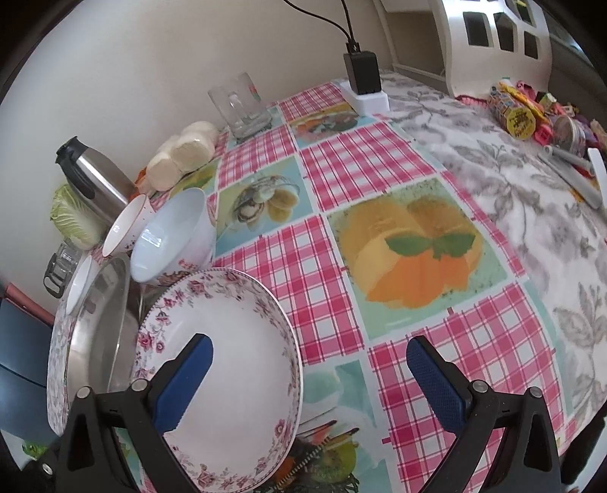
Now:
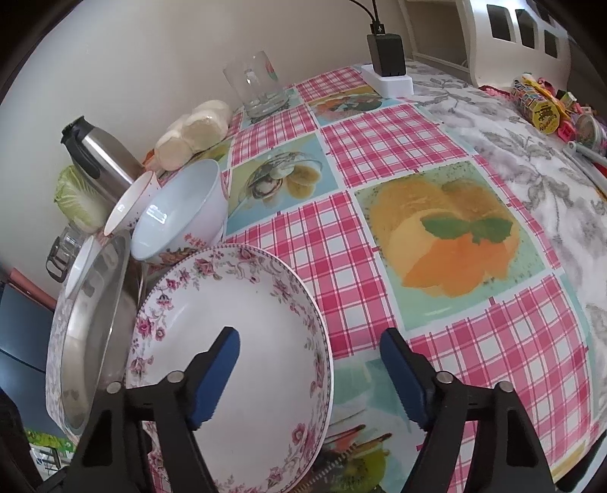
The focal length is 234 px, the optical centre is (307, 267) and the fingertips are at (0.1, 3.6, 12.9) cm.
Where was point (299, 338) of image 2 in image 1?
[278, 347]
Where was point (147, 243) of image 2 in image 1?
[144, 266]
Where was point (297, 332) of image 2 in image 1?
[276, 342]
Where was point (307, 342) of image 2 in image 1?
[284, 350]
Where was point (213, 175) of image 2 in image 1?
[201, 205]
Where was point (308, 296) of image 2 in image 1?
[282, 313]
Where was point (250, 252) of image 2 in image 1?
[235, 275]
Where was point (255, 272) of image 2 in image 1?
[240, 291]
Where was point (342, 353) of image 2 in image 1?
[315, 359]
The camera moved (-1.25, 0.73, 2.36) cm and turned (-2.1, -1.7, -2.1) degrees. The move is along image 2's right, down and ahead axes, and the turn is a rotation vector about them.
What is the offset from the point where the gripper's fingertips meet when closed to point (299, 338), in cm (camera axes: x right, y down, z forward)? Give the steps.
Same point in image 1: (278, 347)
Lens distortion: too large to triangulate
Estimated depth: about 12.7 cm
Right of the camera: about -0.4 cm
Down from the camera: about 4.0 cm
Offset = (right, down, depth) - fingertips = (-0.4, 4.0, 12.7) - (0.1, 3.6, 12.9) = (-0.5, 0.4, -0.2) cm
Between the fingers? yes
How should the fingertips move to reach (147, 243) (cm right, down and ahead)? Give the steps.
Same point in image 1: (144, 266)
Lens distortion: too large to triangulate
Estimated depth: about 19.1 cm
Right of the camera: about -15.9 cm
Down from the camera: about -2.4 cm
Offset = (right, down, depth) - fingertips = (-15.9, -2.4, 19.1) - (0.1, 3.6, 12.9) = (-16.0, -6.0, 6.2) cm
Between the fingers? no
